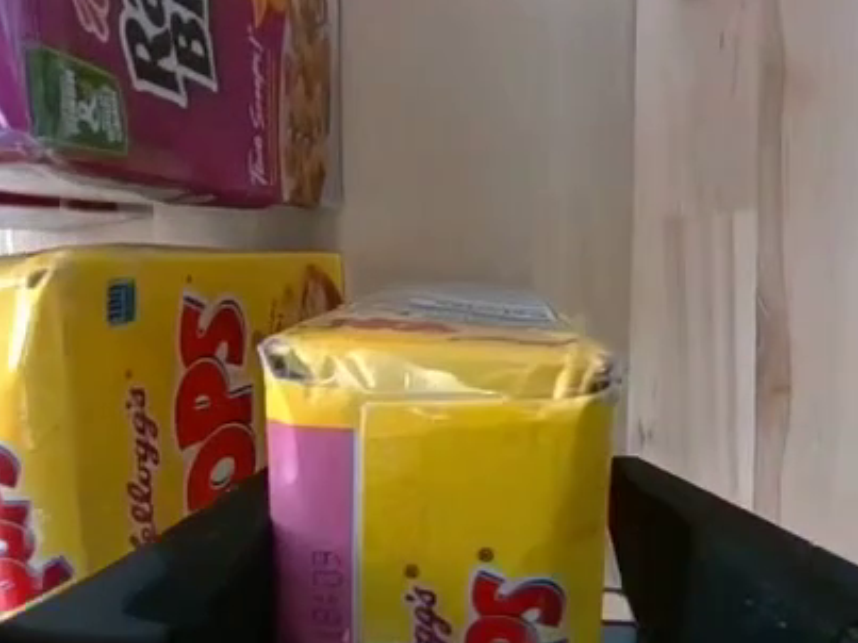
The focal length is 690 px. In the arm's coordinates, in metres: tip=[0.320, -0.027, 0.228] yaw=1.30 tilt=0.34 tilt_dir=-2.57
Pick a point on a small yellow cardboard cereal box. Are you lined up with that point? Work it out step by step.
Small yellow cardboard cereal box: pixel (443, 537)
Spot straight below the gripper: (468, 490)
Error right in the image ~ 0.003 m
Error up in the image ~ 0.006 m, ignoring height (the point only appears below the landing spot because of the viewpoint)
Image right, in the arm's axes = (cos(yaw), sin(yaw)) = (cos(1.30), sin(1.30)) = (0.267, 0.964)
Image up, in the arm's axes = (-sin(yaw), cos(yaw)) = (-0.964, 0.267)
Move = error right * image right + error up * image up = 0.003 * (0.267, 0.964) + 0.006 * (-0.964, 0.267) = (-0.005, 0.004) m
New position = tip + move = (0.320, -0.027) + (-0.005, 0.004) = (0.315, -0.023) m
Length of the move = sqrt((-0.005)**2 + 0.004**2) = 0.006 m
Lined up (within 0.02 m)? 0.006 < 0.02, so yes
